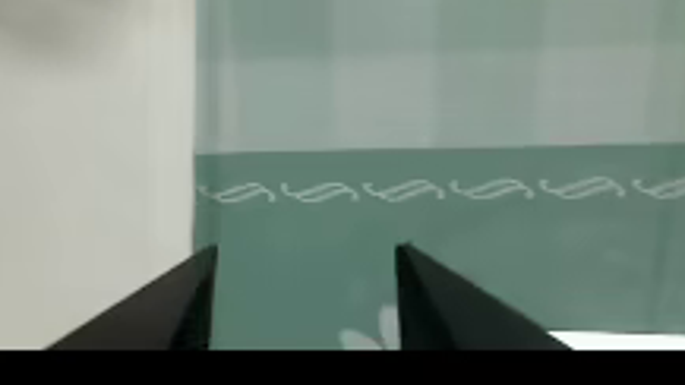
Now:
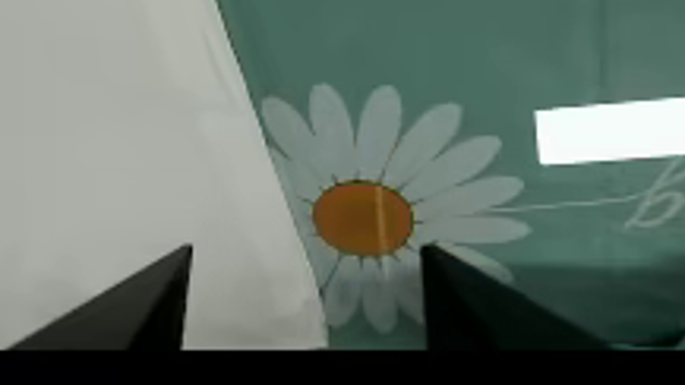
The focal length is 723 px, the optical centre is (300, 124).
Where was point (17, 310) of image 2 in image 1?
out of view
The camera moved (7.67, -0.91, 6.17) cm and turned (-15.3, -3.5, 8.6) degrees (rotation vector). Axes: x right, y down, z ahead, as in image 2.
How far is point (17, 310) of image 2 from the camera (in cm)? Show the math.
Match in image 1: out of view, so can't triangulate
Depth by eye ≈ 36.2 cm
